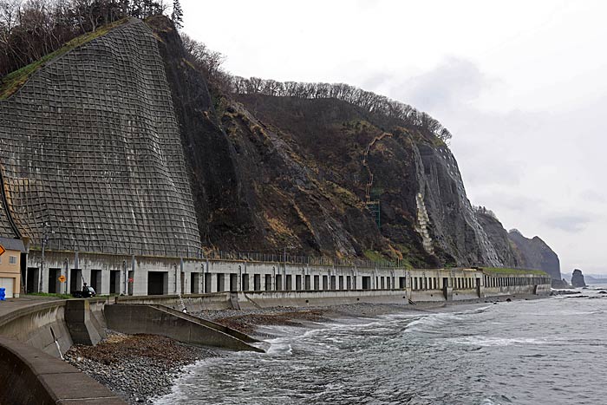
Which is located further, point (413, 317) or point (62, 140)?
point (413, 317)

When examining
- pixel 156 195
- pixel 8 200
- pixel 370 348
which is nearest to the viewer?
pixel 370 348

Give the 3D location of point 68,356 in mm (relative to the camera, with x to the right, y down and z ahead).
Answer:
(-8477, 5558, 21844)

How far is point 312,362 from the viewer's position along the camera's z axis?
29625mm

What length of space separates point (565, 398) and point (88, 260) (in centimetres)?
3403

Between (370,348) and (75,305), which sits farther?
(370,348)

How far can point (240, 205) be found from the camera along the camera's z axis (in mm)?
78938

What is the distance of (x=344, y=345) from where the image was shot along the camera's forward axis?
37.9 meters

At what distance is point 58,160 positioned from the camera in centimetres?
5641

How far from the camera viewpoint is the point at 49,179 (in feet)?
180

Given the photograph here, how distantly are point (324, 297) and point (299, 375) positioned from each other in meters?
48.6

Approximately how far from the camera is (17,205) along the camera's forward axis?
5125cm

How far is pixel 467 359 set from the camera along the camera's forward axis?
111 feet

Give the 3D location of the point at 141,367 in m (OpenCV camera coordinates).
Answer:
(-6.29, 6.40, 23.58)

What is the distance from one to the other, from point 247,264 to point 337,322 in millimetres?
12567

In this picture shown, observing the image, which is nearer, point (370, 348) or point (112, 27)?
point (370, 348)

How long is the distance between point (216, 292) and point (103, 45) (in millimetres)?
32116

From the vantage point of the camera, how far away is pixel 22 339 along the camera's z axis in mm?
18234

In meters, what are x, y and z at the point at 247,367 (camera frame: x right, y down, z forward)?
(-2.52, 7.41, 27.28)

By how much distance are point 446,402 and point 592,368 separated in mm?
14056

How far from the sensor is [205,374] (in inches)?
981

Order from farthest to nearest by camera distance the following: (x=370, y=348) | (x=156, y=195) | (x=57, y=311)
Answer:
(x=156, y=195) → (x=370, y=348) → (x=57, y=311)

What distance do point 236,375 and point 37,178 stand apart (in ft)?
122
